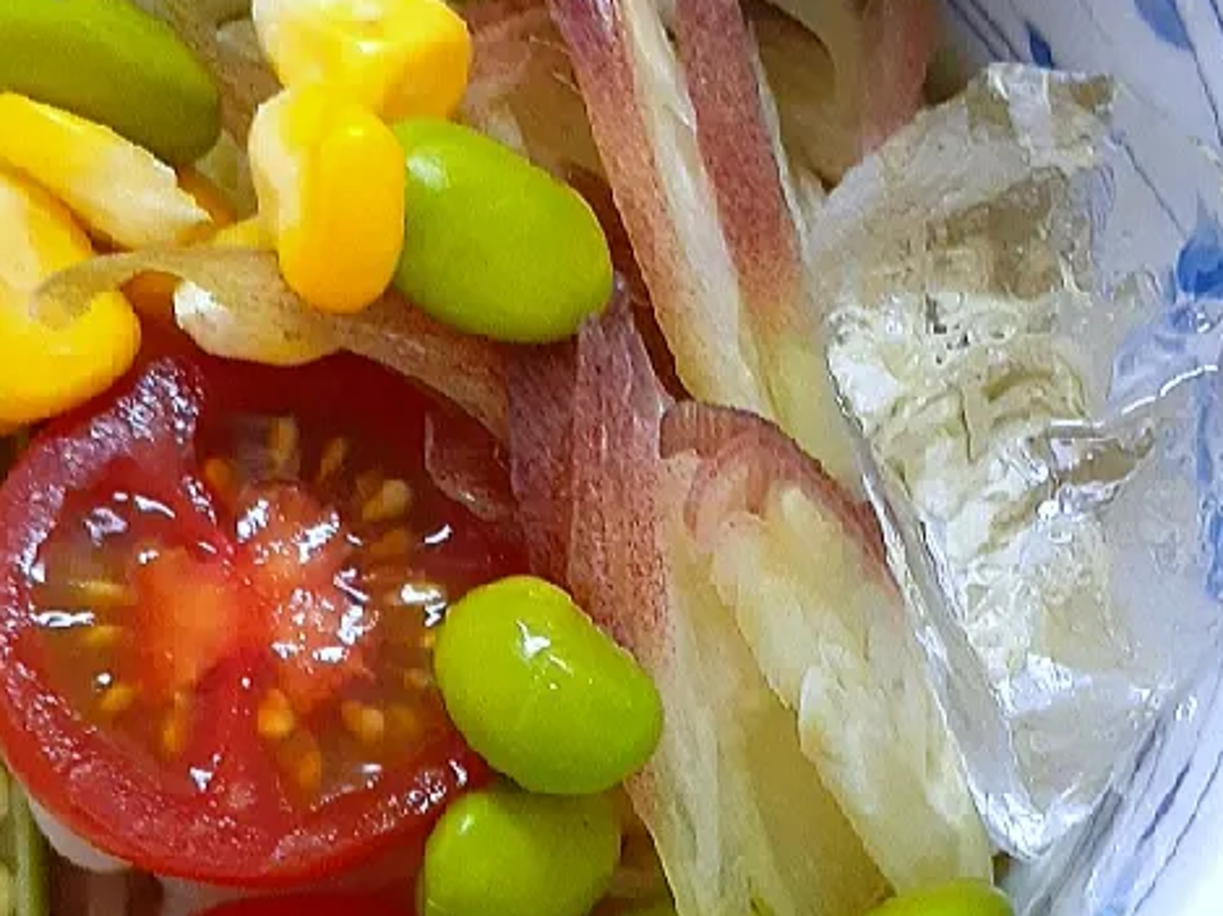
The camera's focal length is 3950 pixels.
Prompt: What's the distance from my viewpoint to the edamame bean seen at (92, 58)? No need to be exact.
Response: I'd say 21 centimeters.

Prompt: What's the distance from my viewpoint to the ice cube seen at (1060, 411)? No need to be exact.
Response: I'd say 22 centimeters.

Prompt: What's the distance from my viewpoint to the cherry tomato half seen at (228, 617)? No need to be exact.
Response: I'd say 21 centimeters.

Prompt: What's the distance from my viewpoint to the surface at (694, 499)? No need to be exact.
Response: I'd say 21 centimeters.

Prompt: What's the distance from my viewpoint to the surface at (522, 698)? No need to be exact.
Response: I'd say 20 centimeters.

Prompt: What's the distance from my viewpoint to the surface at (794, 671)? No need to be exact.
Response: I'd say 21 centimeters.

